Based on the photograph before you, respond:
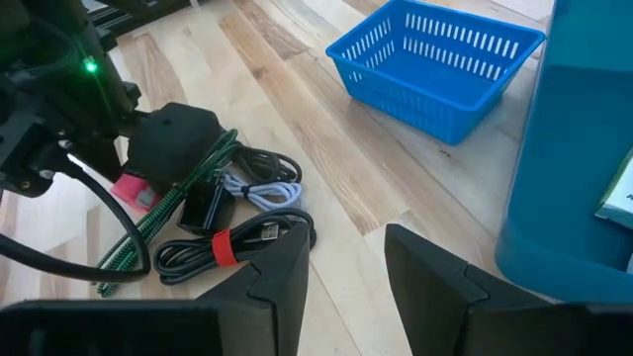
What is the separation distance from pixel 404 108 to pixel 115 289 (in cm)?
29.3

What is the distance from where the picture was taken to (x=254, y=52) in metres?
0.44

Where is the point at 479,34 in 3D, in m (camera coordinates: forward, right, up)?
(0.295, 0.150, 0.136)

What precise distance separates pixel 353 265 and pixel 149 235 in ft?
0.57

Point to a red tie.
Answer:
(223, 248)

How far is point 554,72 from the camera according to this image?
30.6 centimetres

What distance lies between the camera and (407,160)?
0.28 m

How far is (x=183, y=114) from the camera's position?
0.773 feet

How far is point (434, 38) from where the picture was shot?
33.0cm

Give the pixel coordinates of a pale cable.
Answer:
(262, 188)

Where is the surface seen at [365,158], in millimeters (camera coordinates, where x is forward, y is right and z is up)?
(295, 44, 20)

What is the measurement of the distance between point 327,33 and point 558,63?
26.7 centimetres

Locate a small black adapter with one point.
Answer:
(203,207)

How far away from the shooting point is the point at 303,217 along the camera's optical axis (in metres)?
0.25

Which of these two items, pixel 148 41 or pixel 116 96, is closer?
pixel 116 96

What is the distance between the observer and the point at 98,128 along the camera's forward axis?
222mm

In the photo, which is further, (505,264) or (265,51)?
(265,51)

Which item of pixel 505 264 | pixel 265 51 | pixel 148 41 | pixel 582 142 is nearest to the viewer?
pixel 505 264

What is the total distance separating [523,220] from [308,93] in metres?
0.24

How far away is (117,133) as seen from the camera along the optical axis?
0.778 ft
